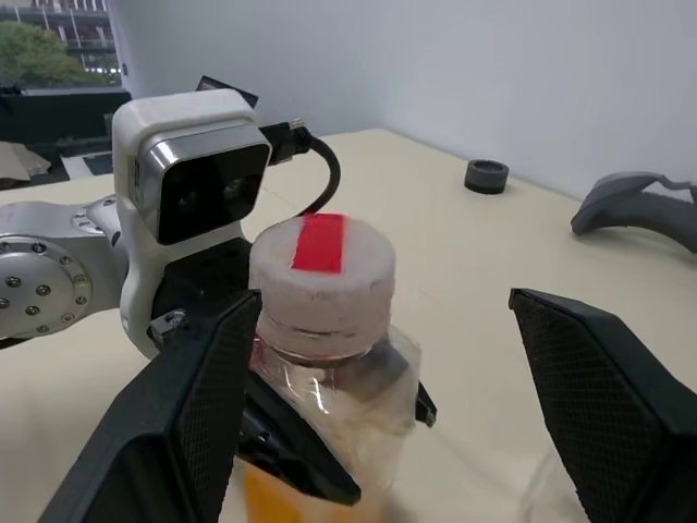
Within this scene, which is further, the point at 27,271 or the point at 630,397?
the point at 27,271

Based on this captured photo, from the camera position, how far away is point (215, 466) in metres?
0.07

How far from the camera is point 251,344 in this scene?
0.313 feet

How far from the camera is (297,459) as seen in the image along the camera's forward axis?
11.0 cm

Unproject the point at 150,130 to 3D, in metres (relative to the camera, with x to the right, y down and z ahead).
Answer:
(-0.058, -0.042, 0.129)

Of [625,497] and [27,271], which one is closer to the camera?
[625,497]

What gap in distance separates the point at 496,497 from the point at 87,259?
0.26 metres

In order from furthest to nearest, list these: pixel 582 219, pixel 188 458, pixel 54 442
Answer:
pixel 582 219, pixel 54 442, pixel 188 458

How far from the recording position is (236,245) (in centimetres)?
18.6

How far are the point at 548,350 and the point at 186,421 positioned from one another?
0.07m

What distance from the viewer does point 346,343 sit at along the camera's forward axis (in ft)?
0.39

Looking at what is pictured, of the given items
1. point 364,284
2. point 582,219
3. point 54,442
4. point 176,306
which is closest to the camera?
point 364,284

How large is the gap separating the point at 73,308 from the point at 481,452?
0.846ft

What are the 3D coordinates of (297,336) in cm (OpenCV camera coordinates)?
(-1.2, 1.9, 11.8)

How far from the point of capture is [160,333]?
16.2cm

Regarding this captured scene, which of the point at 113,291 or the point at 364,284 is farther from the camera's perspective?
the point at 113,291

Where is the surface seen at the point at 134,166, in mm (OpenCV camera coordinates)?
(-66, -32, 135)

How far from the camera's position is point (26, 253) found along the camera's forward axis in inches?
7.29

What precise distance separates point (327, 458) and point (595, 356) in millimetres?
71

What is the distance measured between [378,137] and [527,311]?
2.659 feet

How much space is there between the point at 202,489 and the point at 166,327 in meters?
0.11

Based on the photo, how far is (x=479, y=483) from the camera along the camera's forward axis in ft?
0.86

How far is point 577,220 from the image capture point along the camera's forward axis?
0.54 metres
